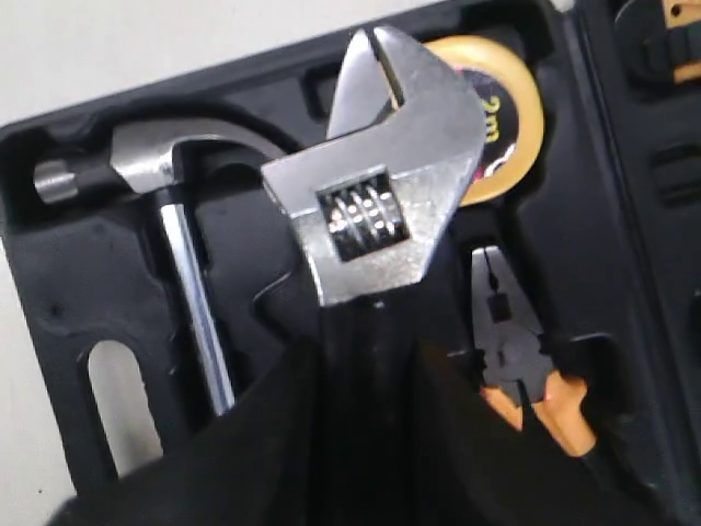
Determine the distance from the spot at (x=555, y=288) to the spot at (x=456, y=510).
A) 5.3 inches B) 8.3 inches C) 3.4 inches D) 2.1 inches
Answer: A
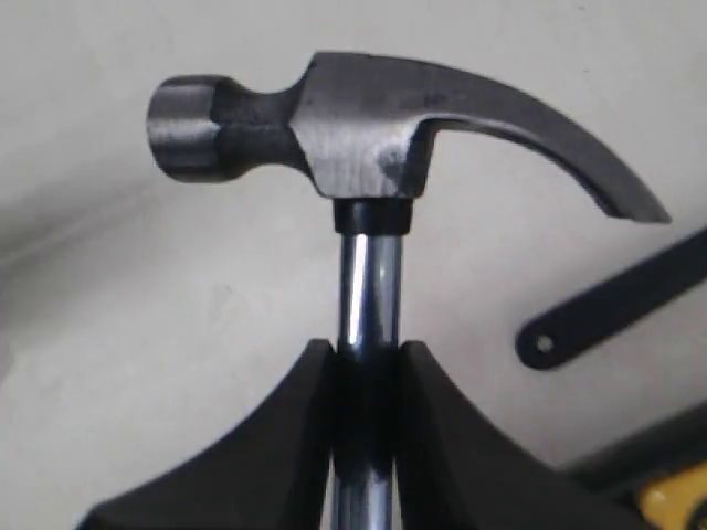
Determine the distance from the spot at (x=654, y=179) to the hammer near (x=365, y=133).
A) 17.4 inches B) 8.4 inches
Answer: B
